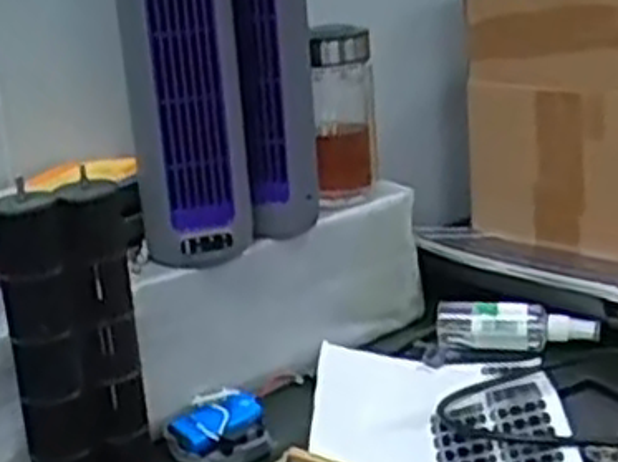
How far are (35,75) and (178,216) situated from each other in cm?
16.7

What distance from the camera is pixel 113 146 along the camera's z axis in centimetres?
82.0

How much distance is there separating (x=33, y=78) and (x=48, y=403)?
10.95 inches

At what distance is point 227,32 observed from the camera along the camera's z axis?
750 millimetres

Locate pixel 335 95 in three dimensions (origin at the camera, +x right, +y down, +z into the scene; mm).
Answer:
(23, -119, 911)

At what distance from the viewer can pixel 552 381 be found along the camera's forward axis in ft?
2.638

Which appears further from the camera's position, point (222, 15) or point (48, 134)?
point (48, 134)

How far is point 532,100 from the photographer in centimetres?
108.8

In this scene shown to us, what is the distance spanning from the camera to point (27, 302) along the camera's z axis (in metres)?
0.651

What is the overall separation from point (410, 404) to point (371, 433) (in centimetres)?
3.9

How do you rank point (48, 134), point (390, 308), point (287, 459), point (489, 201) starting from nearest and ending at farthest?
1. point (287, 459)
2. point (48, 134)
3. point (390, 308)
4. point (489, 201)

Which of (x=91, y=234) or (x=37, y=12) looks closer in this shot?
(x=91, y=234)

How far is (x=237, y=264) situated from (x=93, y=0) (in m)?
0.233

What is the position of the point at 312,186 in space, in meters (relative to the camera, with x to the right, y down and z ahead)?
(0.002, -0.037, 0.849)

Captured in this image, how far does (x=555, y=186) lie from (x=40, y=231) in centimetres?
62.8

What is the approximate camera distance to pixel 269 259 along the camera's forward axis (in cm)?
84.6

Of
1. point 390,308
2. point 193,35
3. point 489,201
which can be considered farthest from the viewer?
point 489,201

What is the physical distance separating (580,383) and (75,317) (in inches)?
14.94

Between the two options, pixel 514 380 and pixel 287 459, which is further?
pixel 514 380

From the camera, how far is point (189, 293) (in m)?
0.795

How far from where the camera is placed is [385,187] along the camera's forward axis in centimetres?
94.5

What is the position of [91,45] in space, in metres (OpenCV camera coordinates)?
(-0.163, -0.140, 0.770)

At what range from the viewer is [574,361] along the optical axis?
0.835 m
